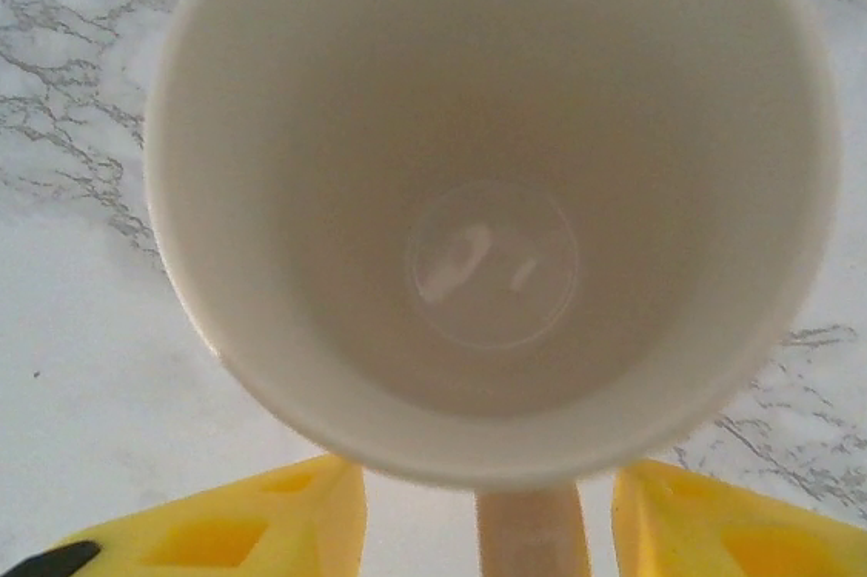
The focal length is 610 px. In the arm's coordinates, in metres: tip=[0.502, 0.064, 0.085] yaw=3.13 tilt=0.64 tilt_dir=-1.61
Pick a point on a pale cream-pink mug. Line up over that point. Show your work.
Pale cream-pink mug: at (495, 196)
Spot straight below the gripper: (486, 438)
Gap right in the picture ~ 0.001 m
Gap up in the picture ~ 0.057 m
Picture right, in the arm's axes = (cos(yaw), sin(yaw)) = (cos(3.13), sin(3.13)) = (-1.000, 0.012)
Picture up, in the arm's axes = (-sin(yaw), cos(yaw)) = (-0.012, -1.000)
Move = gap right * picture right + gap up * picture up = 0.001 * (-1.000, 0.012) + 0.057 * (-0.012, -1.000) = (-0.002, -0.057) m
Goal = tip + move = (0.502, 0.064) + (-0.002, -0.057) = (0.500, 0.007) m
Length of the move = sqrt((-0.002)**2 + (-0.057)**2) = 0.057 m
Already lined up (within 0.02 m)? 0.057 >= 0.02, so no
